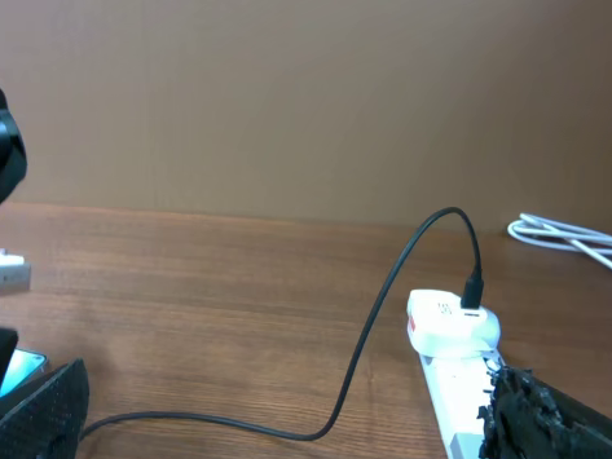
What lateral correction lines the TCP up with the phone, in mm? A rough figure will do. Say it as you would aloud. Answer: left: two hundred ten millimetres
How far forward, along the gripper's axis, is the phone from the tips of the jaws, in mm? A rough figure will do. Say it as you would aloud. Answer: one hundred eighty-two millimetres
